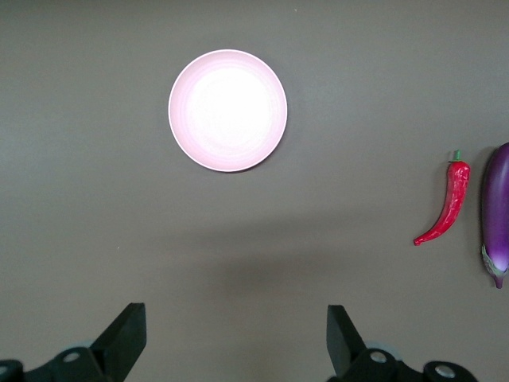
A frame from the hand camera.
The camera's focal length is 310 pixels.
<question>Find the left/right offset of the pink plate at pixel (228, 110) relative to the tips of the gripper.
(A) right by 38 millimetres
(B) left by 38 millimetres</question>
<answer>B</answer>
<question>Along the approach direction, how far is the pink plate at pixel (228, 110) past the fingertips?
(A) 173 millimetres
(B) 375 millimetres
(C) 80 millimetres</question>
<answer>B</answer>
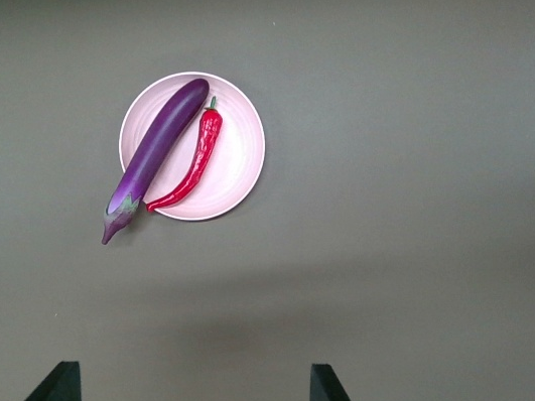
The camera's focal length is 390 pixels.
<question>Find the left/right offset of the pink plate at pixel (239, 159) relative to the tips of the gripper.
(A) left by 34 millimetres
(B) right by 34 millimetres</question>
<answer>B</answer>
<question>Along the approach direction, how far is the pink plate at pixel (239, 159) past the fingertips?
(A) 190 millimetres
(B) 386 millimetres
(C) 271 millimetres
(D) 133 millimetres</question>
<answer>B</answer>
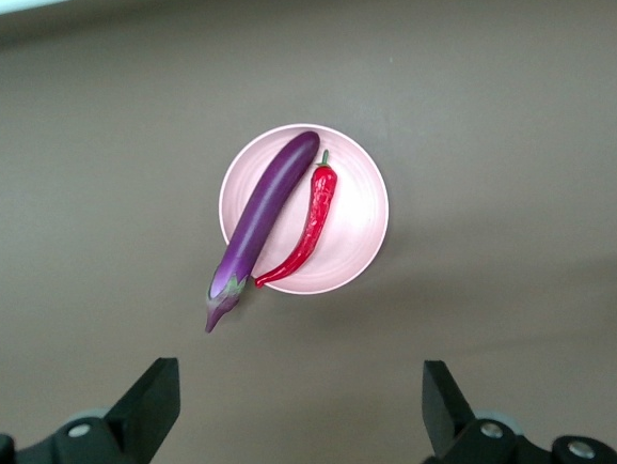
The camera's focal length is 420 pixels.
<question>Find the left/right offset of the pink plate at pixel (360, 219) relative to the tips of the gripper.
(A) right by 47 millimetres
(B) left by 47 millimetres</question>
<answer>A</answer>
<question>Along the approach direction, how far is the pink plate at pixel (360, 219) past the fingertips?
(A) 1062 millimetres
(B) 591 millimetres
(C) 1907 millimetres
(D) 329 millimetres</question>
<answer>D</answer>
